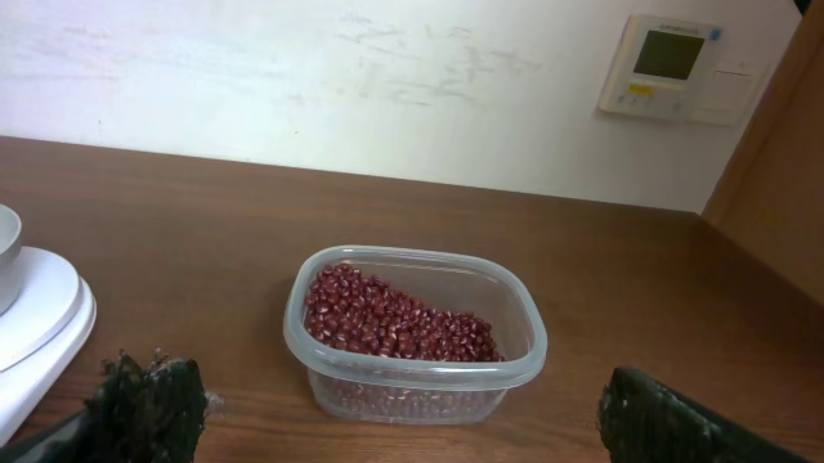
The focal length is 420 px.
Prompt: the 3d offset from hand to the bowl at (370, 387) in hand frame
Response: 0.023 m left; 0.115 m down; 0.113 m forward

